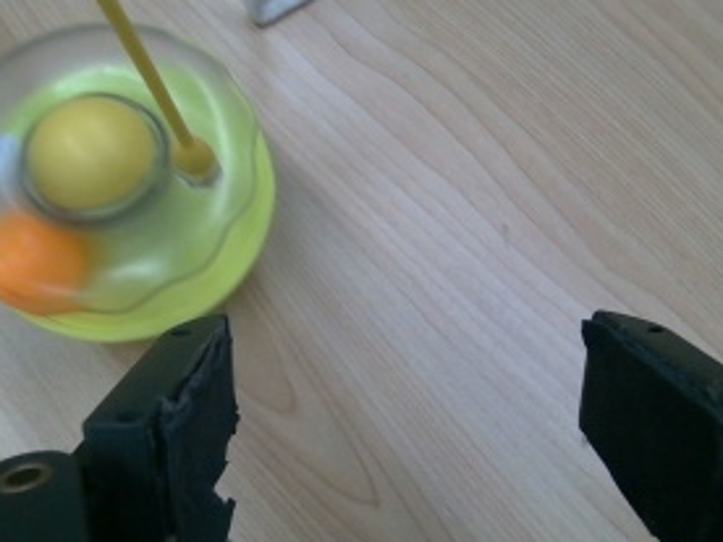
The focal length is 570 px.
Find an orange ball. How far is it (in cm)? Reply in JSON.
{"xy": [32, 252], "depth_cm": 14.3}
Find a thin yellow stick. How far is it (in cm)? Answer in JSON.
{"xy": [192, 158], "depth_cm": 15.1}
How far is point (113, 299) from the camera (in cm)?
14.8
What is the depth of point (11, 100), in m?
0.150
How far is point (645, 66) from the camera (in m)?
0.248
